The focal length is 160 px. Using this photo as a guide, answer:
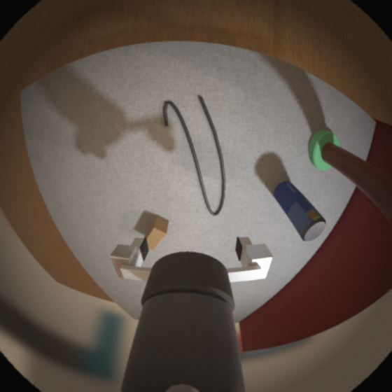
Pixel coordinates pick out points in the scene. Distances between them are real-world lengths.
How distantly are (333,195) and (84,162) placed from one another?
639 millimetres

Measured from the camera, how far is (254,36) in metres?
0.644

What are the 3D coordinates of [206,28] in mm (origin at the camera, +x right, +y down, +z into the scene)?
(77, -1178, 633)

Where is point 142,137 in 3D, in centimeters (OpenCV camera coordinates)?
(-9.4, -10.3, 24.9)

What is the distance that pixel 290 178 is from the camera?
0.974 ft

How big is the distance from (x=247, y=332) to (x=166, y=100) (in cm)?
154.3

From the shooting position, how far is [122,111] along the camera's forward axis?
0.221 meters

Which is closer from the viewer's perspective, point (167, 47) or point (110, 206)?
point (167, 47)

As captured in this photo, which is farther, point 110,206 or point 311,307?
point 311,307

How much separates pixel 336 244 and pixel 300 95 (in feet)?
1.685

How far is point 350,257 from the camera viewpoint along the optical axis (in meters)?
0.302

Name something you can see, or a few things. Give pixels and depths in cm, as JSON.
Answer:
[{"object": "box", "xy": [156, 232], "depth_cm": 31.3}, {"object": "can", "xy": [299, 211], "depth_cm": 22.3}]

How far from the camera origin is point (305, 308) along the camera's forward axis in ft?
1.451

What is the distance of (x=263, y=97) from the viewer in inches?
8.32

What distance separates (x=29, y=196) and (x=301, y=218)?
287.8cm

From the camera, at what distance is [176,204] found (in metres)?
0.328

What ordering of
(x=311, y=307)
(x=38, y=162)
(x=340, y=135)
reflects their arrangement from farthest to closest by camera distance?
(x=311, y=307) > (x=38, y=162) > (x=340, y=135)

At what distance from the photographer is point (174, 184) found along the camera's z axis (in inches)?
11.89
